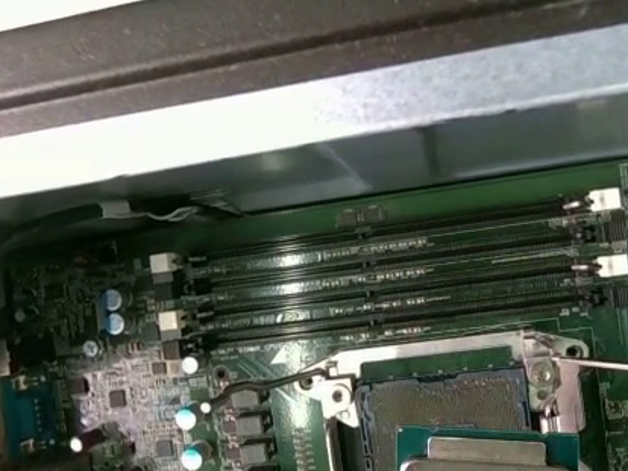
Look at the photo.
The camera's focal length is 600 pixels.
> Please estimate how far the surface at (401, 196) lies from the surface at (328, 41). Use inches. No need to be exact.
6
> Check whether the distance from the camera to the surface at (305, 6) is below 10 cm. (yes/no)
yes
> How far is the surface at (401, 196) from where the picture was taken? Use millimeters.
211
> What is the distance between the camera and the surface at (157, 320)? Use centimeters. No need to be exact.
23
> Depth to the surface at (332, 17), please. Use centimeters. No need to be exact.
6
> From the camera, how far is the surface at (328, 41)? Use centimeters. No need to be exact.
6
